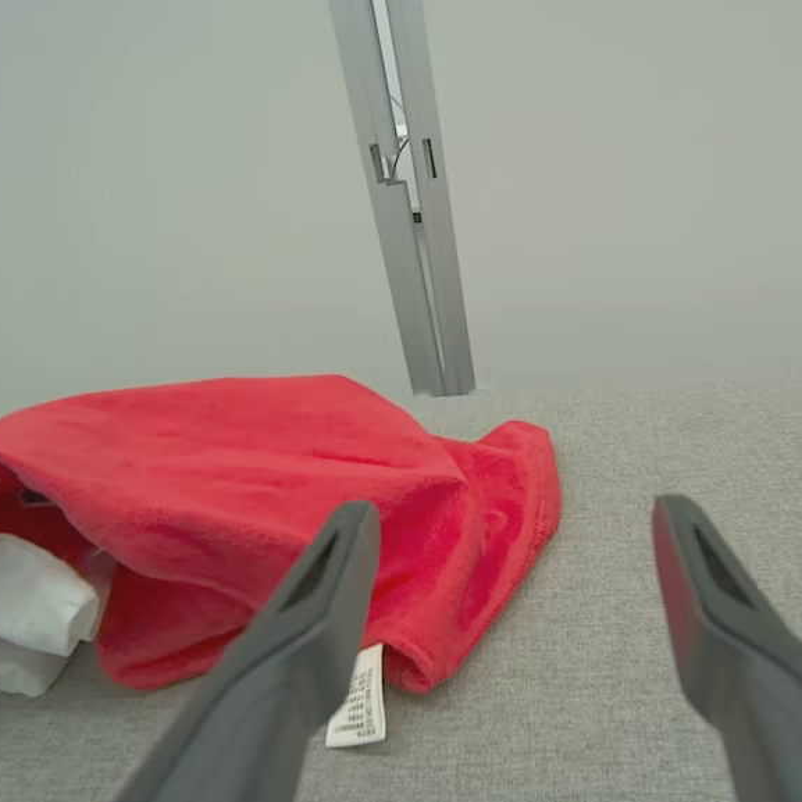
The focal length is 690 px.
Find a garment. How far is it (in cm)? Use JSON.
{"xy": [153, 492], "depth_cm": 21.3}
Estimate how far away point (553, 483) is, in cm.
32.9
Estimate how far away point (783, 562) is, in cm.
27.6
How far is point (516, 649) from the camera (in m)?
0.252
